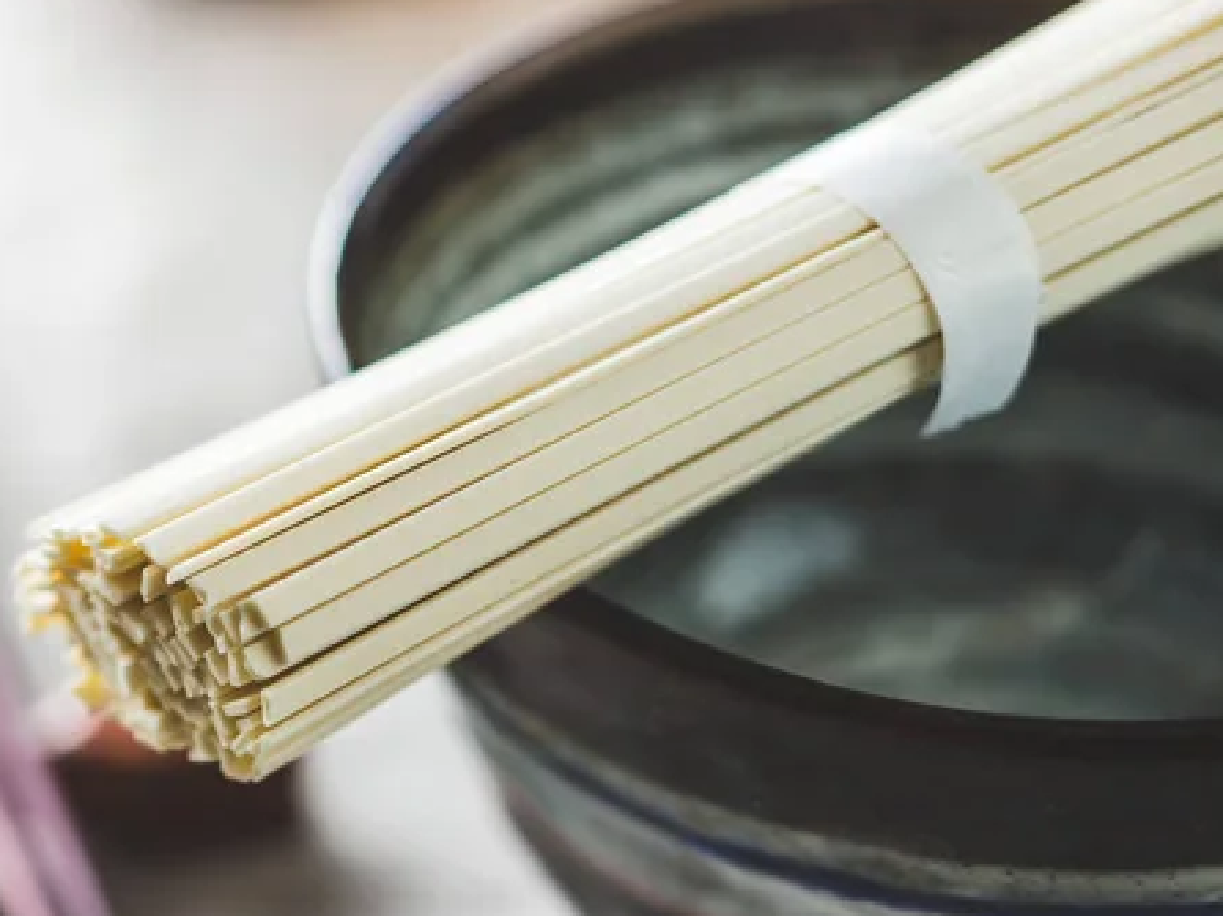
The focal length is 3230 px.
### What would you say the width of the white paper band at 947,256 is?
10 millimetres.

### How far is the white paper band at 947,256 from me, looking through this camera?
281 millimetres.

